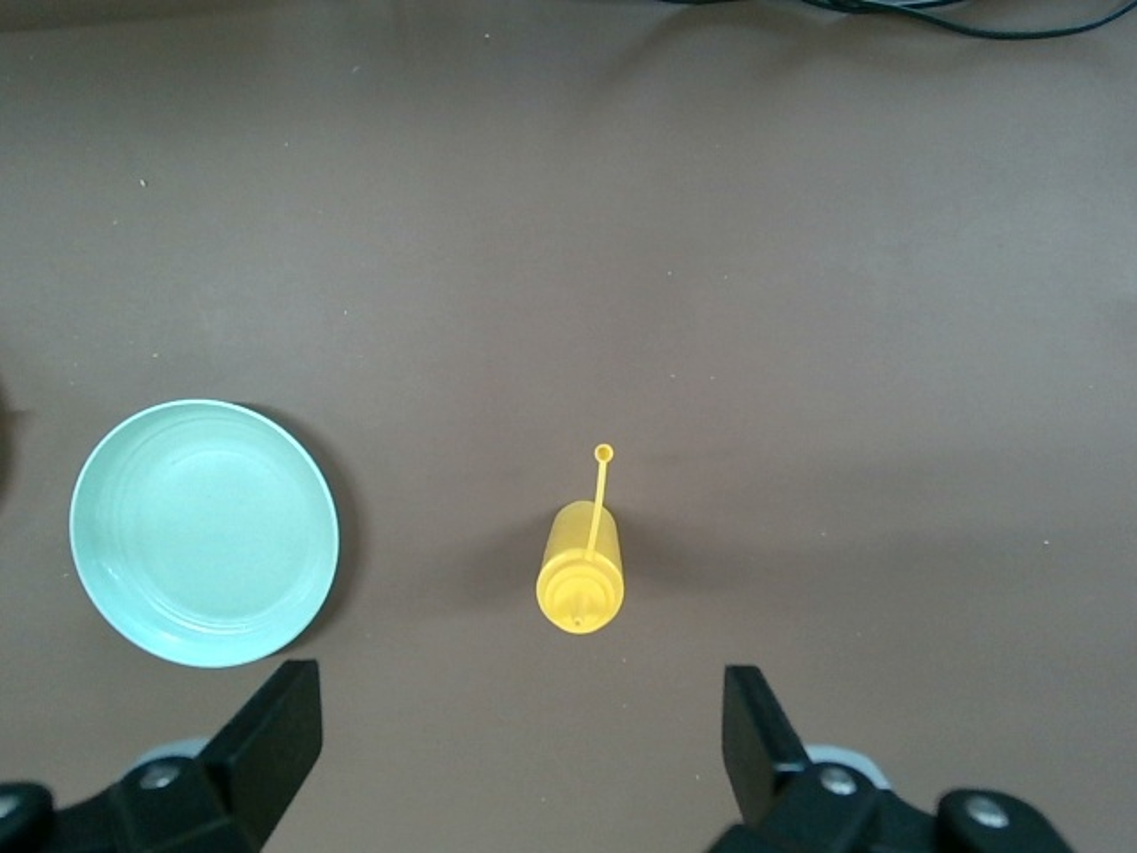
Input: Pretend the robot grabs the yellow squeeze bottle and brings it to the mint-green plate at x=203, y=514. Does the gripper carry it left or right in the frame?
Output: left
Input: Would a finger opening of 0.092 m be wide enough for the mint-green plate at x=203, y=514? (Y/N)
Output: N
